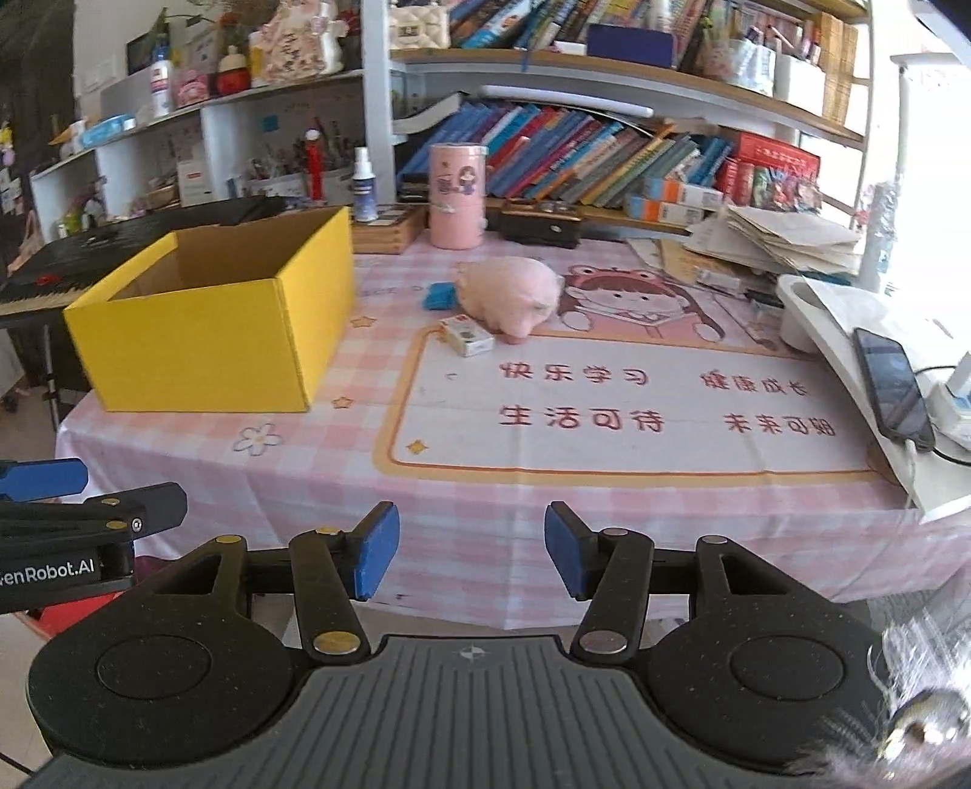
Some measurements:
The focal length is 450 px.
Query: To tow the yellow box at (213, 340) further from the centre of the photo, which side of it should the rope be tied to, right or left?
Result: left
Query: Would a gripper entering from the left border of the photo reach the yellow box at (213, 340) sooner than one entering from the right border?
Result: yes
